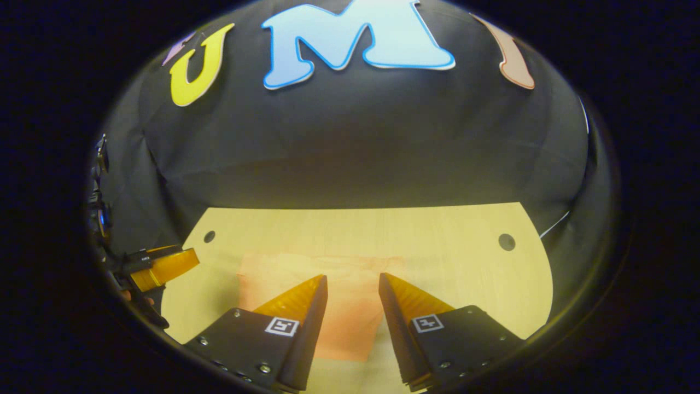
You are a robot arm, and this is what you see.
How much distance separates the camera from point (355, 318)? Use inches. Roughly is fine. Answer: Roughly 9 inches from the viewpoint.
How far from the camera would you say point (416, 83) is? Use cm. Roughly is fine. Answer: That's 23 centimeters.
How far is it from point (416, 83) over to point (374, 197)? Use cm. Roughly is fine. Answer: My estimate is 31 centimeters.
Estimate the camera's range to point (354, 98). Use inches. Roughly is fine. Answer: Maybe 11 inches.
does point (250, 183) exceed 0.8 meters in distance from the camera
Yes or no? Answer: No.
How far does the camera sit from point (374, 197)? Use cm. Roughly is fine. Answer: That's 44 centimeters.
